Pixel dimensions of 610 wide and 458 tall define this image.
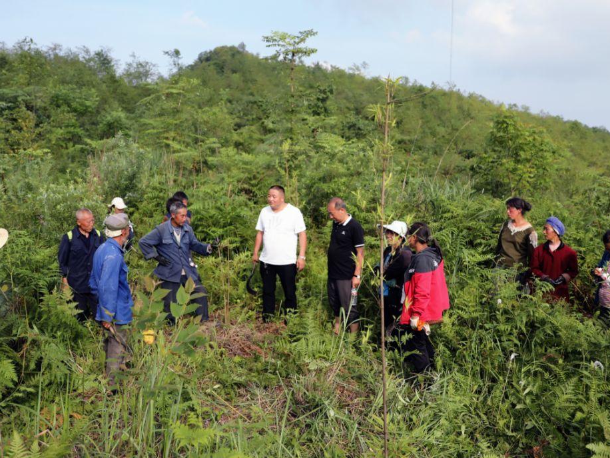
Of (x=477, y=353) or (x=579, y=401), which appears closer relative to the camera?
(x=579, y=401)

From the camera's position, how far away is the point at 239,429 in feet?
10.2

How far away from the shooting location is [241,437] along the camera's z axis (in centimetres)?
309

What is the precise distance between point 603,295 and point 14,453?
17.0 feet

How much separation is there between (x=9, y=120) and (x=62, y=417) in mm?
16466

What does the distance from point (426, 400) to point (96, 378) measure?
287 centimetres

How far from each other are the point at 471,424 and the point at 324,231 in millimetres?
3640

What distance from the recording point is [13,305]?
173 inches

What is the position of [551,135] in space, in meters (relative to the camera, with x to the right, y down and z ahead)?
(10.35, -3.95, 20.24)

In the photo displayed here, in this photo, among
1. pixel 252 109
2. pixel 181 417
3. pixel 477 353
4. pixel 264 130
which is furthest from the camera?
pixel 252 109

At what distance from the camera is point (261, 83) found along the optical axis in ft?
87.7

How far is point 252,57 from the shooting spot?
3318 centimetres

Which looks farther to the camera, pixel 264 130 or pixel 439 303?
pixel 264 130

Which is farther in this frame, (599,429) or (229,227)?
(229,227)

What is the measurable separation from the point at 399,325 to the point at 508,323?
3.41 feet

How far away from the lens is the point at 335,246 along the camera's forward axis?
5.25 meters

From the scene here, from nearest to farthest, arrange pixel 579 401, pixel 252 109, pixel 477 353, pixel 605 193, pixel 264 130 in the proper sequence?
1. pixel 579 401
2. pixel 477 353
3. pixel 605 193
4. pixel 264 130
5. pixel 252 109

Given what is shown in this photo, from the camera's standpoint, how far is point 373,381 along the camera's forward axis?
422 centimetres

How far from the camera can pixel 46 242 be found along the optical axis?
19.6ft

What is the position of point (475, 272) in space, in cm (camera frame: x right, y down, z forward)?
(191, 49, 539)

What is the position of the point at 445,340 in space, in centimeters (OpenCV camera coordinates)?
(139, 110, 473)

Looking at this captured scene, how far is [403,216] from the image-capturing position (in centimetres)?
671

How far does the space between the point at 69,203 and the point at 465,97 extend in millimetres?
23200
